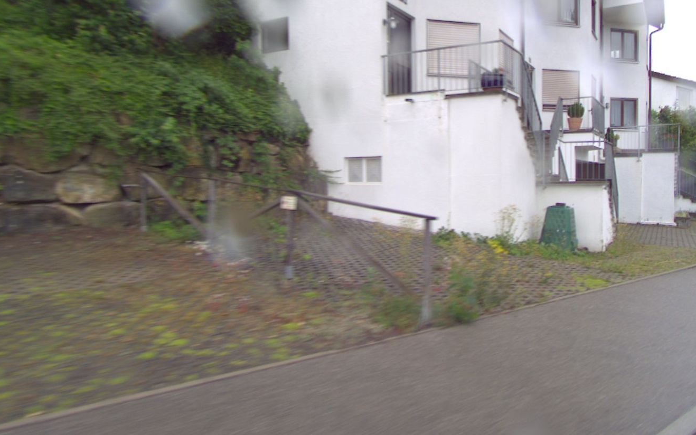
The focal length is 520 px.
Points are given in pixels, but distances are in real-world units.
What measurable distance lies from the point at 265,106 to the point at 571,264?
6.78 m

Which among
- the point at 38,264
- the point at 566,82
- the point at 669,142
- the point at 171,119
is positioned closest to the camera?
the point at 38,264

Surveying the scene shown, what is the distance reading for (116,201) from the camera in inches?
362

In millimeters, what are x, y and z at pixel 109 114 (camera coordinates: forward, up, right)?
(9140, 1683, -4039)

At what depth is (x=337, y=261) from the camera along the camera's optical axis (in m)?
7.63

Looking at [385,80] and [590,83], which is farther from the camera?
[590,83]

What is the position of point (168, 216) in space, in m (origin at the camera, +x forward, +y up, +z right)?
(9.35, 0.02, -3.10)

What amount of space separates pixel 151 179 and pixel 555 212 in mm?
8361

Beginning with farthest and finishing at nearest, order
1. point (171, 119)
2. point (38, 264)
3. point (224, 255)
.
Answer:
point (171, 119), point (224, 255), point (38, 264)

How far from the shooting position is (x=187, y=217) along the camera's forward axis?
9183mm

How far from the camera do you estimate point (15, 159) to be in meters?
8.29

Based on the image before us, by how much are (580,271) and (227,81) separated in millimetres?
8057

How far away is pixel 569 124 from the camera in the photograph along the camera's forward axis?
17.1 meters

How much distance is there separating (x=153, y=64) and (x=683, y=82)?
34.6 metres

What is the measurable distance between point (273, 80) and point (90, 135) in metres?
4.89

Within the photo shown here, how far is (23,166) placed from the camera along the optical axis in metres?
8.41

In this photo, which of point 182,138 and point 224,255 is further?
point 182,138

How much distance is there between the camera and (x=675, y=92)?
32.9 m

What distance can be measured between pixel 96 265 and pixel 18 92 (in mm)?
3574

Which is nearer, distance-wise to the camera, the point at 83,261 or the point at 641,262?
the point at 83,261

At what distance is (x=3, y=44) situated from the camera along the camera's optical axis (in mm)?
8771

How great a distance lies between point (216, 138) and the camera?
33.8 ft

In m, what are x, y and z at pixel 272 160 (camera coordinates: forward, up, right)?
(11.21, 1.18, -1.59)
